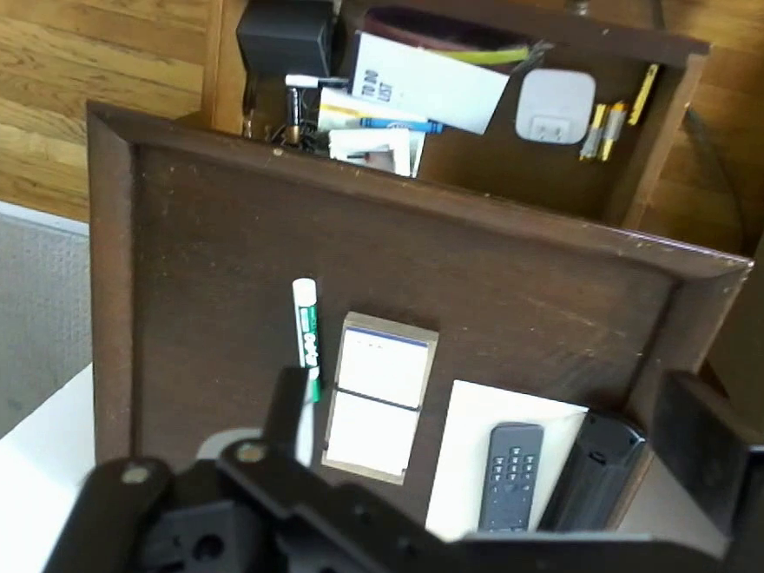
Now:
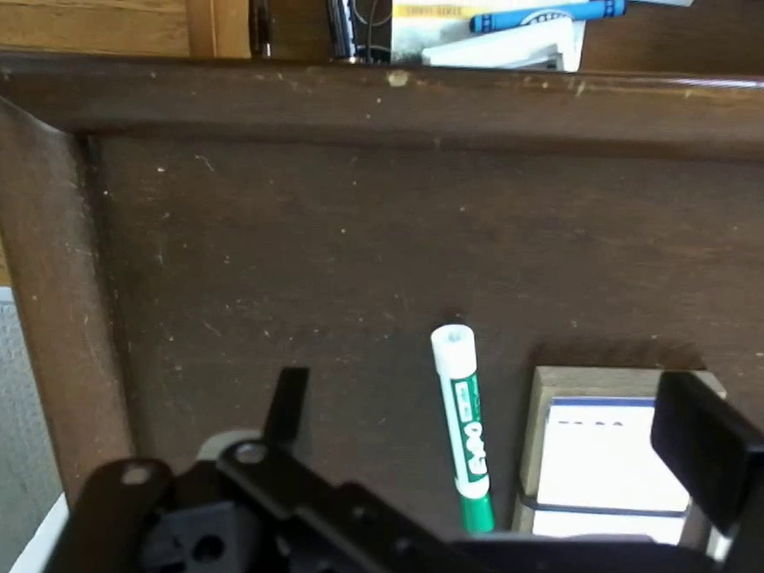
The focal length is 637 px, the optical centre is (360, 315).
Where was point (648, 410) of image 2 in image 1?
[397, 343]
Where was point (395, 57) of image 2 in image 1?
[319, 130]
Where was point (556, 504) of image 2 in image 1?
[347, 389]
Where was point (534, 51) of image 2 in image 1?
[382, 144]
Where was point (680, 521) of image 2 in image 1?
[415, 415]
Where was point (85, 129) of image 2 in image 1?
[140, 143]
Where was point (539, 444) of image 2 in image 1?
[341, 352]
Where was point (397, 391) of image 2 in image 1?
[276, 310]
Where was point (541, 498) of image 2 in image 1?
[340, 384]
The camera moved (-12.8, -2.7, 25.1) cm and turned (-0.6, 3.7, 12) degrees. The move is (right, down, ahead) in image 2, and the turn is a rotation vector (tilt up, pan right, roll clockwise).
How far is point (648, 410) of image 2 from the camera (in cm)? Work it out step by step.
In image 1: (397, 343)
Lens distortion: small
Without the rotation = (397, 343) rotated by (0.6, -3.7, -12) degrees = (360, 332)
Disparity in x = 360 - 648 = -288 px
Pixels from centre = 360 - 360 = 0 px
Depth = (focal length × move right - pixels from centre × move ahead) / disparity = (637 × (-12.8) - 0 × 25.1) / (-288) = (-8153.6 - 0) / (-288) = -8153.6 / (-288) = 28.3 cm
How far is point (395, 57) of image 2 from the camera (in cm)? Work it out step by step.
In image 1: (319, 130)
Lens distortion: small
Without the rotation = (319, 130) rotated by (0.6, -3.7, -12) degrees = (239, 138)
Disparity in x = 239 - 395 = -156 px
Pixels from centre = 239 - 360 = -121 px
Depth = (focal length × move right - pixels from centre × move ahead) / disparity = (637 × (-12.8) - (-121) × 25.1) / (-156) = (-8153.6 - (-3037.1)) / (-156) = -5116.5 / (-156) = 32.8 cm
